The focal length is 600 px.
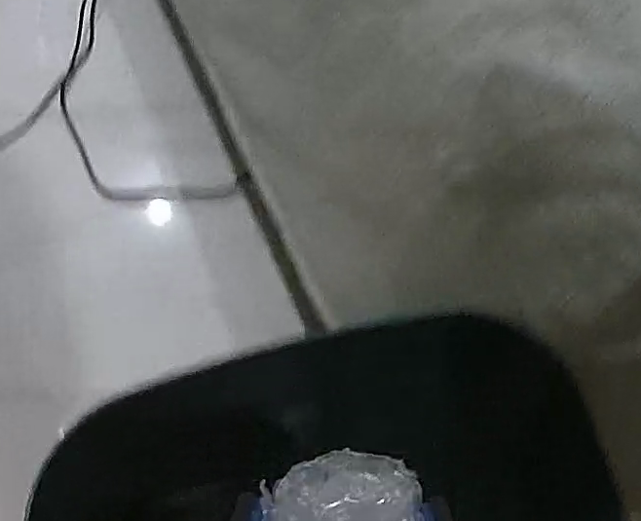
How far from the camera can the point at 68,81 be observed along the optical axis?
57.0cm

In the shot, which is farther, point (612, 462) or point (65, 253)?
point (65, 253)

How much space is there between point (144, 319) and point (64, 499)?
32.3 cm

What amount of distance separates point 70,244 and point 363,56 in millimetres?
332

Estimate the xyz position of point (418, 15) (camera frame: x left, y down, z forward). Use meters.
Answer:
(-0.041, -0.107, 0.242)

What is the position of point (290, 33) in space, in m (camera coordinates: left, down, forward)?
(0.018, -0.137, 0.341)

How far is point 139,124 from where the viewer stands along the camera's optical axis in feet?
1.857

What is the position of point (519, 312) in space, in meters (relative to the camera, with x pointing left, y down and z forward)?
(-0.081, 0.020, 0.234)

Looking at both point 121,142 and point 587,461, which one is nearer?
point 587,461

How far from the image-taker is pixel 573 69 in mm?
188

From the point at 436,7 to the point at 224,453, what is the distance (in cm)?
19.6

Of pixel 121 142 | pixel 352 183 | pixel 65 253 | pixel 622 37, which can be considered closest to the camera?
pixel 622 37

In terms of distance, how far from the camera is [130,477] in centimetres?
18.9

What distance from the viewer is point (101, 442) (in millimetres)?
181

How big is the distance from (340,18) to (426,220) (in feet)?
0.379

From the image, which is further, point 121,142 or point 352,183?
point 121,142

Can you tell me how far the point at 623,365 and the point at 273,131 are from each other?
10.97 inches

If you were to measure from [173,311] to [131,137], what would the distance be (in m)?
0.185

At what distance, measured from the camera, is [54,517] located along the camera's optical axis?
165mm

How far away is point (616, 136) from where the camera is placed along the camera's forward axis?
0.179m

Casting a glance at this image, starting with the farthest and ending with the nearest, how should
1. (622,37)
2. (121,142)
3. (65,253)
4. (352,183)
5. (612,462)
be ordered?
(121,142) > (65,253) > (352,183) > (612,462) > (622,37)

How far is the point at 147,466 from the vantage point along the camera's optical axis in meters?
0.192

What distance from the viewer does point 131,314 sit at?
19.06 inches
